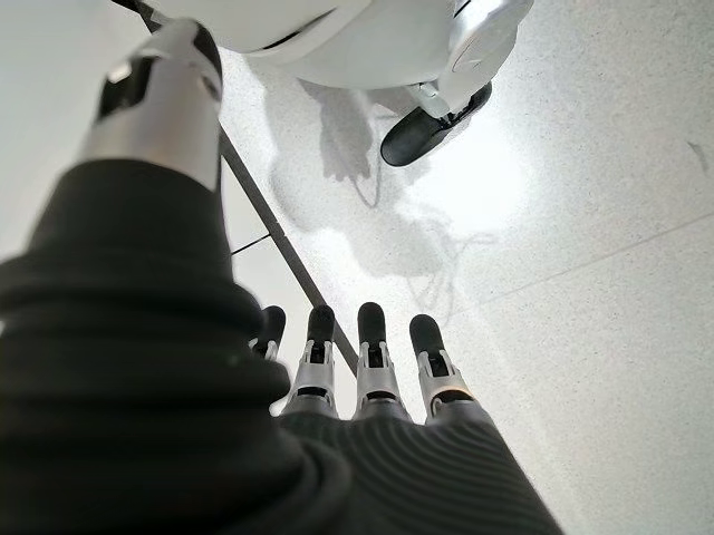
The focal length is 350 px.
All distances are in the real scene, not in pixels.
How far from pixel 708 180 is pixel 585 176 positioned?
0.504 feet

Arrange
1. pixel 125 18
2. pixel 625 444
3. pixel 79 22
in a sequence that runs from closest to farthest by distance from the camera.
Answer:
pixel 79 22 → pixel 125 18 → pixel 625 444

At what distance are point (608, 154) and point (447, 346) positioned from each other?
38.4cm

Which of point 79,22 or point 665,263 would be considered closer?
point 79,22

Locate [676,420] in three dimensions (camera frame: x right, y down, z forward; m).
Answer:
(0.566, 0.284, 0.587)

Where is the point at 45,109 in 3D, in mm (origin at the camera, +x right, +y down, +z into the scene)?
(-264, -128, 333)

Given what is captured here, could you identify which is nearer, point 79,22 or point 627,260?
point 79,22

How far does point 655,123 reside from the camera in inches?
19.35

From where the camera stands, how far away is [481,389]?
64.5 centimetres

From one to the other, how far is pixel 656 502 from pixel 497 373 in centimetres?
35.2

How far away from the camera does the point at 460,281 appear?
603 mm

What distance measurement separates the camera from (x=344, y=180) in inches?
23.63

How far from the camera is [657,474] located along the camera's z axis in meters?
0.613

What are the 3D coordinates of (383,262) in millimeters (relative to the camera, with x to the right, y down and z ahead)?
(92, 26, 622)

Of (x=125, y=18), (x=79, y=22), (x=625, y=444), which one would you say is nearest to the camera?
(x=79, y=22)

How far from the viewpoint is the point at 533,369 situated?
0.617 meters

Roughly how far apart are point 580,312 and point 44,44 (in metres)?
0.788

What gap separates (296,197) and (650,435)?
28.49 inches

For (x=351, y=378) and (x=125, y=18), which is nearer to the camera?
(x=125, y=18)

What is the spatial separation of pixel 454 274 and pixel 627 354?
0.295 meters

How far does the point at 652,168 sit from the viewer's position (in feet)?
1.660

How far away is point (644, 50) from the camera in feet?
1.555

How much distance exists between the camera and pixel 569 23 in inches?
19.10
